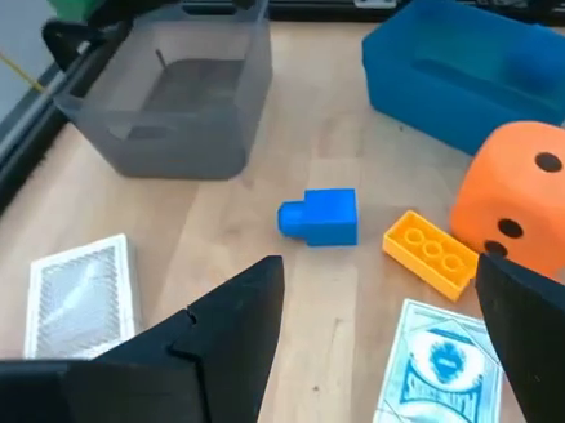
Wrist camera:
<question>If the image were flipped so that up becomes down, which side of the flat orange brick at pixel (431, 254) would the small blue block at pixel (321, 217) be on, left or right?
Options: left | right</question>
<answer>left</answer>
<question>Moving the flat orange brick at pixel (431, 254) the greatest distance sideways to touch a side border, which border, left or right, would it touch?
Options: right | left</question>
<answer>left</answer>
